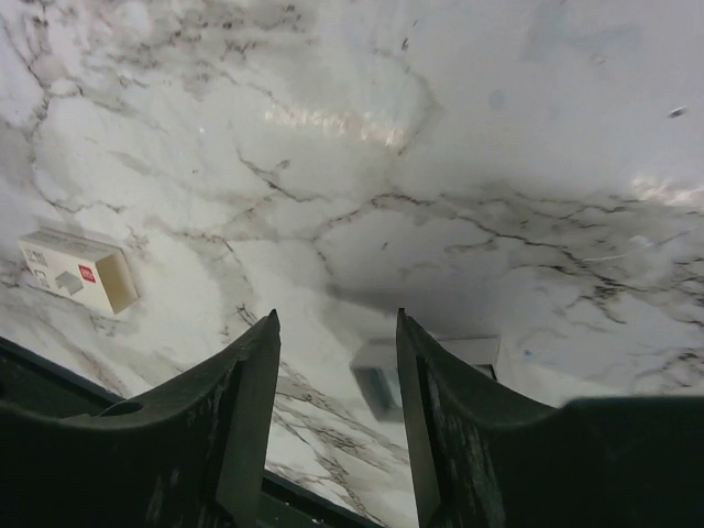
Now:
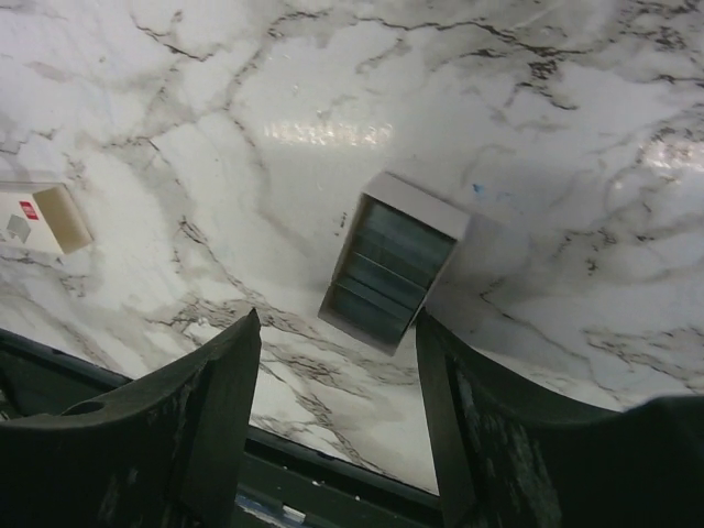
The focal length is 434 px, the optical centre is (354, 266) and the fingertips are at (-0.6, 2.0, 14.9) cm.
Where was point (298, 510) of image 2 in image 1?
out of view
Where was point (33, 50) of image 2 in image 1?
[122, 143]
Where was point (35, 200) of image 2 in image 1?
[96, 267]
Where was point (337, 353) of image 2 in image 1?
[366, 434]
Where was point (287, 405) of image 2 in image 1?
[305, 460]
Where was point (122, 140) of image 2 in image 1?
[196, 233]
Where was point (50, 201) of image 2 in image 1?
[106, 265]
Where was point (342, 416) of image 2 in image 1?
[358, 479]
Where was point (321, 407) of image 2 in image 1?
[339, 469]
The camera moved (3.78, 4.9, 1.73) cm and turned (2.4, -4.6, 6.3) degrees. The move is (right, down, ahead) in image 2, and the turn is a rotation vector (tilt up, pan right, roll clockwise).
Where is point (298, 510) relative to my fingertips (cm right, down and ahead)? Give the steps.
Same point in image 1: out of view, so can't triangulate
Estimated depth ≈ 28.1 cm
Right of the camera ≈ -3.7 cm
Down from the camera ≈ 16.0 cm
Offset = (right, down, depth) − fingertips = (-3.7, 16.0, 28.1) − (-0.6, 2.0, 14.9) = (-3.1, 14.0, 13.2) cm
If I closed now, would that point be between the fingertips? no
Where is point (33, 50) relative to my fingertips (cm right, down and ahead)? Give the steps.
Same point in image 1: (122, 143)
Lens distortion: small
Corrected for the turn = (122, 143) rotated by (-2.4, 4.6, -6.3) degrees = (157, 190)
Shift in y = 190 − 50 = 140 px
Pixels from centre = 190 − 266 = -76 px
Depth = (focal length × move down − pixels from centre × move ahead) ÷ shift = (434 × 4.9 − (-76) × 1.73) ÷ 140 = (2126.6 − (-131.48)) ÷ 140 = 2258.08 ÷ 140 = 16.1 cm
Right of the camera ≈ -12.1 cm
Down from the camera ≈ -8.1 cm
Offset = (right, down, depth) − fingertips = (-12.1, -8.1, 16.1) − (-0.6, 2.0, 14.9) = (-11.5, -10.1, 1.2) cm
If I closed now, would that point be between the fingertips? no
